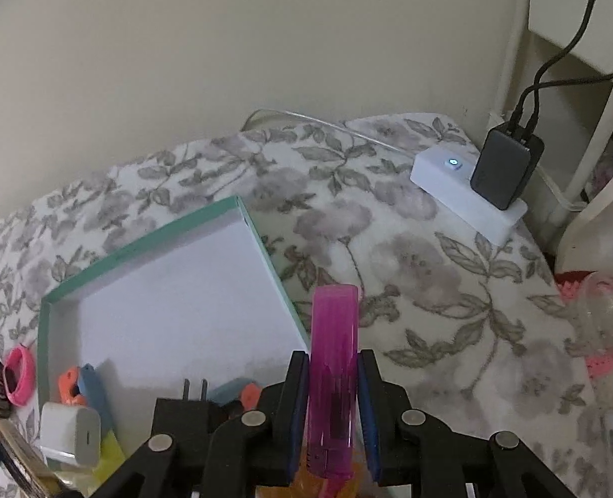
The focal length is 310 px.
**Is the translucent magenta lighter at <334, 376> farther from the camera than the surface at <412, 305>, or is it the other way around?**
My answer is the surface at <412, 305>.

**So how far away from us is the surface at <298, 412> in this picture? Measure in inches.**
Roughly 3.3 in.

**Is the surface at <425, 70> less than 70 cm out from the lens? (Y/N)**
Y

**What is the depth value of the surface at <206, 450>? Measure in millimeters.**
Roughly 67 mm from the viewpoint.

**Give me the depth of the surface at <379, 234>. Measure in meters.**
0.255 m or so.

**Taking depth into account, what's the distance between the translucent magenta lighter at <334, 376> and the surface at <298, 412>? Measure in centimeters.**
About 2.8 cm apart.

